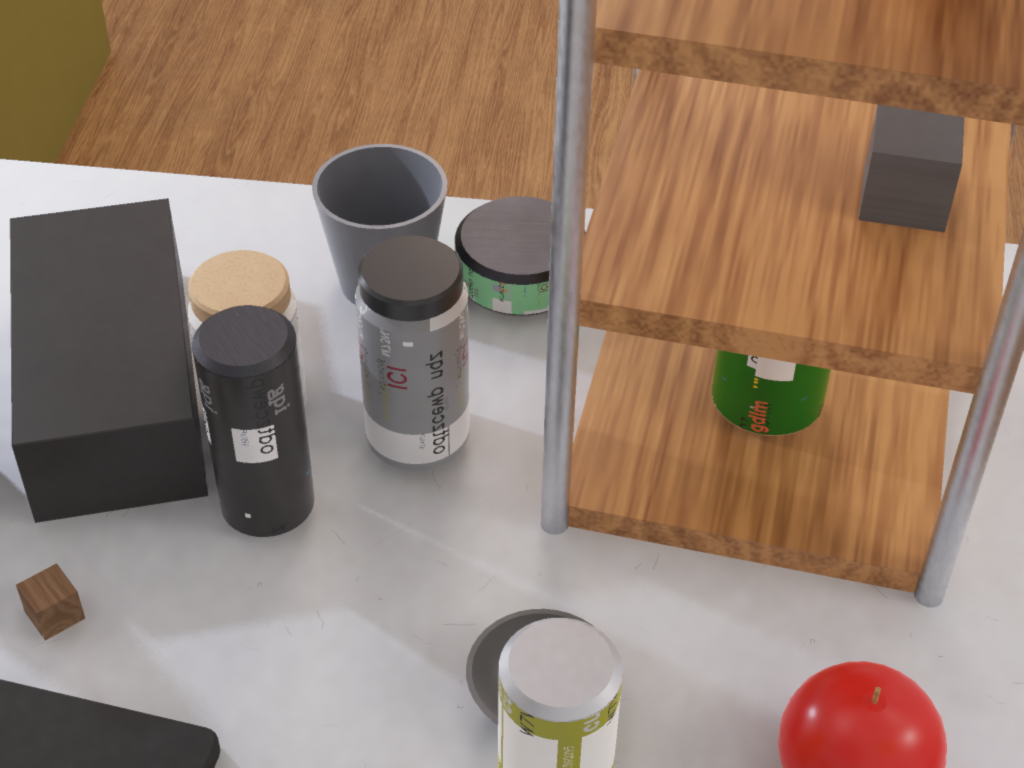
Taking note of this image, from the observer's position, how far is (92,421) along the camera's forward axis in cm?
89.4

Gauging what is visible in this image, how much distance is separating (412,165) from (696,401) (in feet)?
0.78

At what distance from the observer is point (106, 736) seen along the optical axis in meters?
0.82

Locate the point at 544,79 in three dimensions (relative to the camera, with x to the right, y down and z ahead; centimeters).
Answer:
(4.9, -46.4, 251.7)

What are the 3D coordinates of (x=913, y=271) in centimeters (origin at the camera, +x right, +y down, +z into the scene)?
(20.0, -5.6, 82.4)

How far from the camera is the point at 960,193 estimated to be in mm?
867

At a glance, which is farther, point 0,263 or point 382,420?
point 0,263

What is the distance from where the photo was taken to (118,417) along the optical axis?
896 mm

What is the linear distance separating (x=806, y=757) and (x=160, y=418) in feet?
1.26

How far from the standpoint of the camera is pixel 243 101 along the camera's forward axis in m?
2.47

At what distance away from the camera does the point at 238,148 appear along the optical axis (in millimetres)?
2389

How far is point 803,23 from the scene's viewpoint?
700 millimetres

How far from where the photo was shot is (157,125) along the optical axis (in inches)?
95.49

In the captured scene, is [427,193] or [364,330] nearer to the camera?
[364,330]

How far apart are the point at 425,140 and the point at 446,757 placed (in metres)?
1.67

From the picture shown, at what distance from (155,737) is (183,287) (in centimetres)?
34.1

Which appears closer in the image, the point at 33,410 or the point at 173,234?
the point at 33,410
